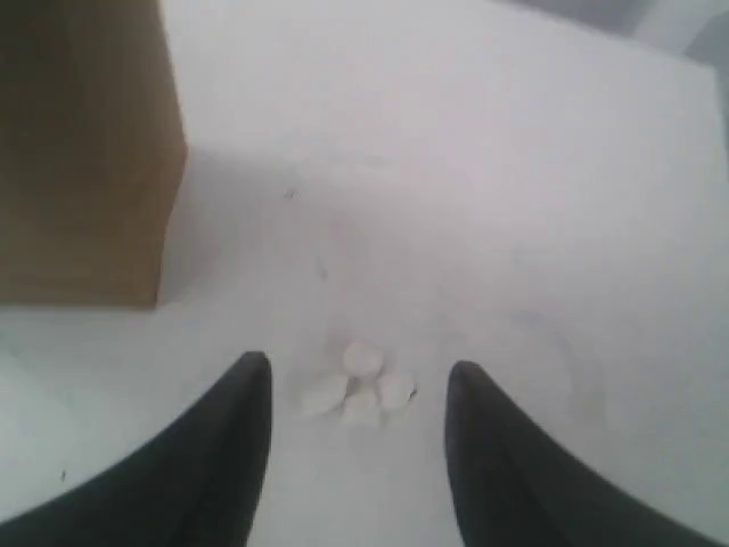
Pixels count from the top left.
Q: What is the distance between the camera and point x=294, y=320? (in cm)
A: Roughly 37.5cm from the viewpoint.
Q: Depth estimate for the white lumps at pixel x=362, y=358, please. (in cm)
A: I'd estimate 37.2cm.
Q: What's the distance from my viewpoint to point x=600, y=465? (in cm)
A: 37.2cm or so.
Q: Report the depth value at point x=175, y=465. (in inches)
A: It's about 2.9in away.
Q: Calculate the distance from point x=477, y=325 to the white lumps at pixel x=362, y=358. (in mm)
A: They're about 88mm apart.
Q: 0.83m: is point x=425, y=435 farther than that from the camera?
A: No.
